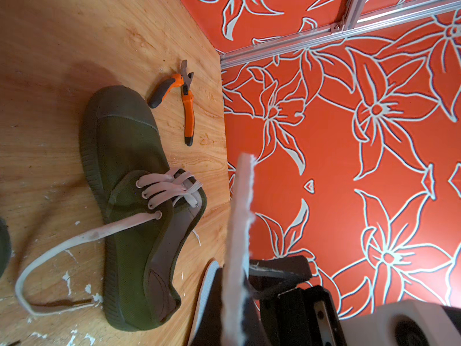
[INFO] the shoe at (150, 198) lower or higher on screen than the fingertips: Higher.
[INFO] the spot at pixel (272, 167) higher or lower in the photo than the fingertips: Higher.
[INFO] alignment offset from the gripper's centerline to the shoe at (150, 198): Left 79 mm / down 25 mm.
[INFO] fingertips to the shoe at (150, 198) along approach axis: 96 mm.
